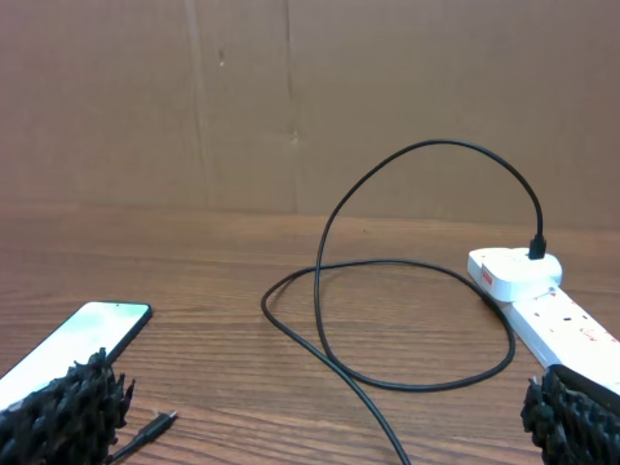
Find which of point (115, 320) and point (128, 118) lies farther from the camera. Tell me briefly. Point (128, 118) sits farther back.
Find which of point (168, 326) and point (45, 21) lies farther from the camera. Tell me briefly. Point (45, 21) sits farther back.
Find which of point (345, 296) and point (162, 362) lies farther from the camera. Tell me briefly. Point (345, 296) sits farther back.
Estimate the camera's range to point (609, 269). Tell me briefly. Roughly 0.456m from the viewpoint.
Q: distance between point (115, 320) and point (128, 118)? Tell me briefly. Looks like 0.366m.
